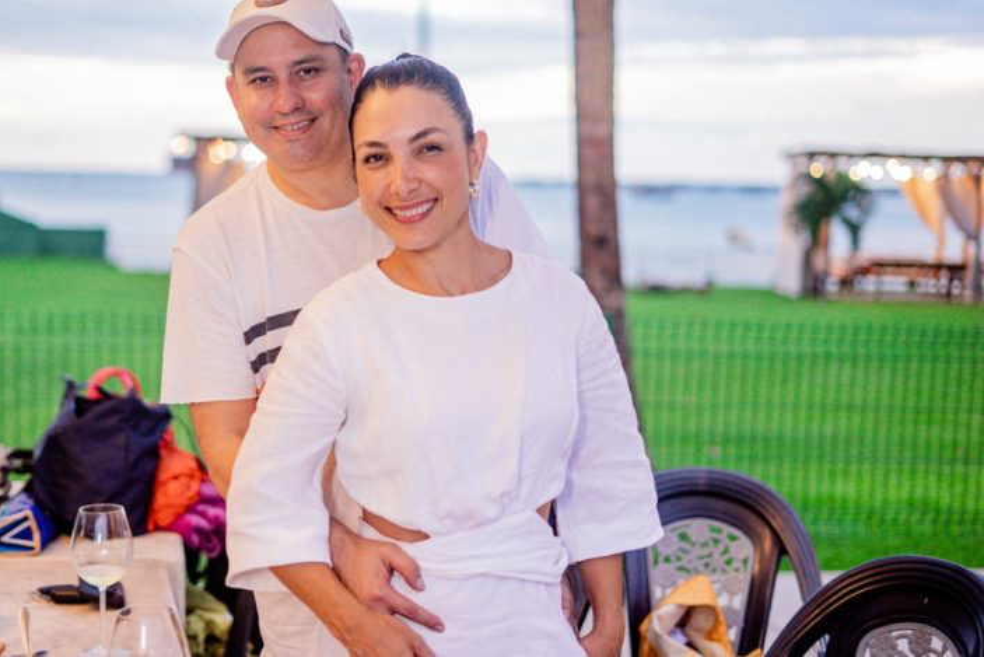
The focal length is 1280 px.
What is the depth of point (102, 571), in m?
2.715
